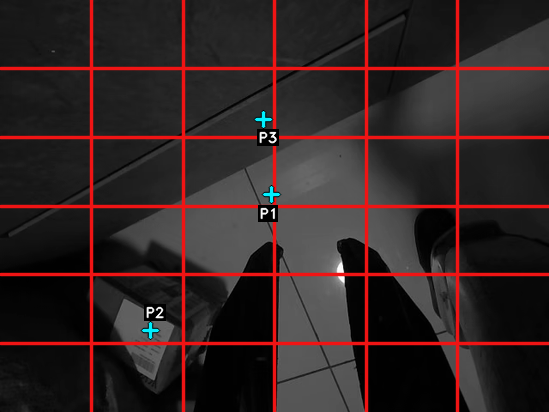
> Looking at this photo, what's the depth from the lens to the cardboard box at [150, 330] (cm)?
57.2 centimeters
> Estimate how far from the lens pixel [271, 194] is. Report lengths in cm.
69.9 centimeters
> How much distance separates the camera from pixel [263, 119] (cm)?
40.5 centimeters
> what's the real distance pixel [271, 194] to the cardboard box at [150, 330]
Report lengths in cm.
32.7 centimeters
